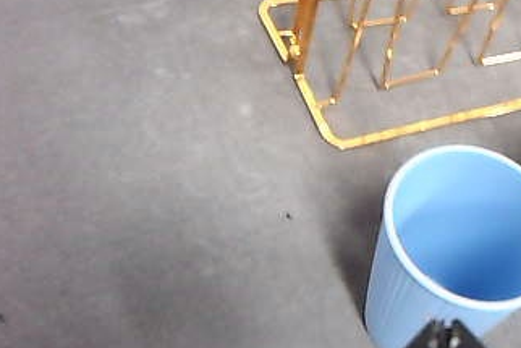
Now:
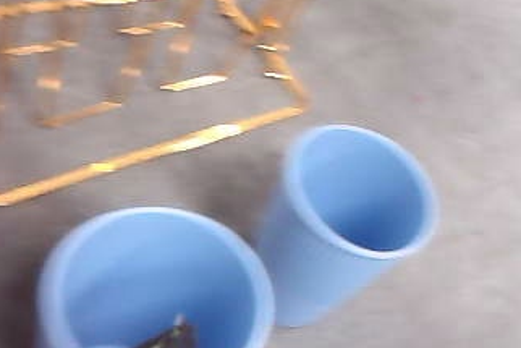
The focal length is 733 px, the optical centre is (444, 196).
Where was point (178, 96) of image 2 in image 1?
[488, 70]
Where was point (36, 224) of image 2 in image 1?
[368, 167]
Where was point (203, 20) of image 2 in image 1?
[513, 3]
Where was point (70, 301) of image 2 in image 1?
[397, 222]
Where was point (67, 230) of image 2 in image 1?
[391, 175]
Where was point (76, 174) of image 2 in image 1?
[402, 129]
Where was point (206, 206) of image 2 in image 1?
hidden
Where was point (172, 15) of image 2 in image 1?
out of view
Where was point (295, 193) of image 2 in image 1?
out of view
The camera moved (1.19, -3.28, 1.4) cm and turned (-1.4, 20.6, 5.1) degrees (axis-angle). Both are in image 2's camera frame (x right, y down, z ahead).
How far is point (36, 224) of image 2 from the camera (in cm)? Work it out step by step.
Match in image 1: (368, 167)
Lens distortion: small
With the camera's turn undone = (368, 167) rotated by (1.4, -20.6, -5.1) degrees = (75, 165)
Parallax in y = 165 − 224 = -59 px
Pixels from centre = 165 − 196 = -31 px
Depth = (focal length × move down − pixels from centre × move ahead) / parallax = (733 × (-3.28) − (-31) × 1.4) / (-59) = (-2404.24 − (-43.4)) / (-59) = -2360.84 / (-59) = 40.0 cm
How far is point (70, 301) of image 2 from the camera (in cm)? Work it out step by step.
Match in image 1: (397, 222)
Lens distortion: small
With the camera's turn undone = (397, 222) rotated by (1.4, -20.6, -5.1) degrees = (116, 223)
Parallax in y = 223 − 301 = -78 px
Pixels from centre = 223 − 196 = 27 px
Depth = (focal length × move down − pixels from centre × move ahead) / parallax = (733 × (-3.28) − 27 × 1.4) / (-78) = (-2404.24 − 37.8) / (-78) = -2442.04 / (-78) = 31.3 cm
